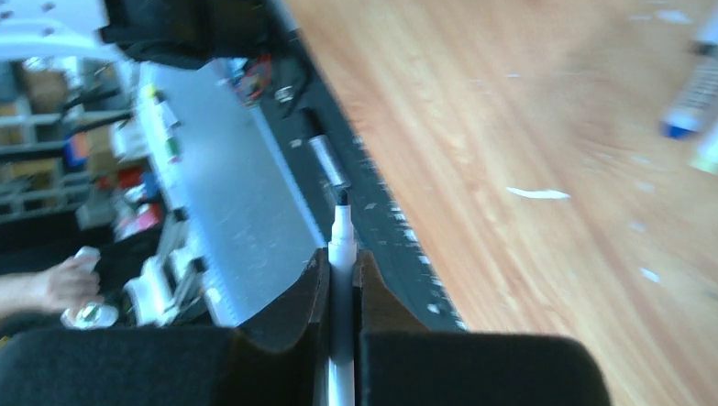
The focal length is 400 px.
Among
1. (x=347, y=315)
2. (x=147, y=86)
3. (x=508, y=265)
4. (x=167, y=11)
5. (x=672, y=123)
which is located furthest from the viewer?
(x=147, y=86)

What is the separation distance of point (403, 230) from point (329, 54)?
0.173 meters

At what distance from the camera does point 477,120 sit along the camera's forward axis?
0.262 meters

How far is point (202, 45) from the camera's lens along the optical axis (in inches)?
13.85

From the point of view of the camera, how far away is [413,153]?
31.0 cm

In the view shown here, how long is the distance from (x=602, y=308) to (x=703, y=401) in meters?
0.060

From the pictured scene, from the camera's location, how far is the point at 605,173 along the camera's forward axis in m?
0.210

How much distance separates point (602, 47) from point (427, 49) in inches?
4.52

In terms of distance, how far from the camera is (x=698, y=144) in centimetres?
17.8

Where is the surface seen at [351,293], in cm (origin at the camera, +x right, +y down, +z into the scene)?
(-0.2, 2.4, 10.2)

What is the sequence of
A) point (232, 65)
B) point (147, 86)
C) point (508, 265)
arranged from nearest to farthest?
point (508, 265) < point (232, 65) < point (147, 86)

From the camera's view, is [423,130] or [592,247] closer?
[592,247]

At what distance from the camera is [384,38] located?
0.307 metres

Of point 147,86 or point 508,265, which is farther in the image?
point 147,86

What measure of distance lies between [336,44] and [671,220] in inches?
11.05

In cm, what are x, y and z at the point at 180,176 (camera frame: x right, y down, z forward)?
(-34.3, -5.1, 75.9)

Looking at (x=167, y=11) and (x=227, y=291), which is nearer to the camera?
(x=167, y=11)

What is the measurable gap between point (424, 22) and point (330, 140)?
0.147m

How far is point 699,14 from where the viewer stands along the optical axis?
17.0cm

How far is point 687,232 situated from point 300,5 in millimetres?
352

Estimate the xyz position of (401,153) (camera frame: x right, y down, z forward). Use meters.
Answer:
(0.034, -0.040, 0.320)

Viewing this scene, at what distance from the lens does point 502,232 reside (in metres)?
0.265

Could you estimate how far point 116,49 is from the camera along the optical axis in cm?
32.6
